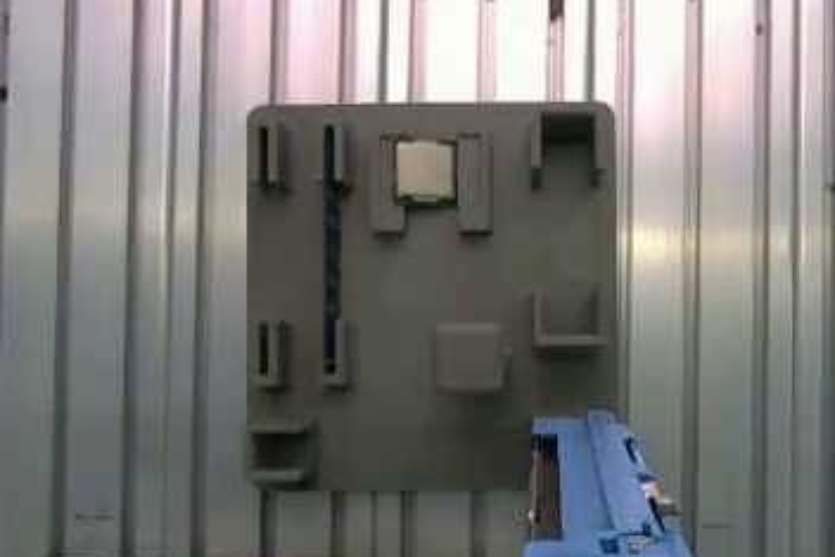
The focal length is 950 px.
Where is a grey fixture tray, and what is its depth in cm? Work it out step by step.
Pixel: (437, 257)
Edges: (434, 105), (434, 487)
Apparent size = 487 - 105 = 382 px
Actual size ≈ 21.5 cm
Depth = focal length * actual size / apparent size = 950 * 21.5 / 382 = 53.5 cm
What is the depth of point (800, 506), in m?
0.539
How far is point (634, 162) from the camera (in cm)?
54.3
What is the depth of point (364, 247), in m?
0.529
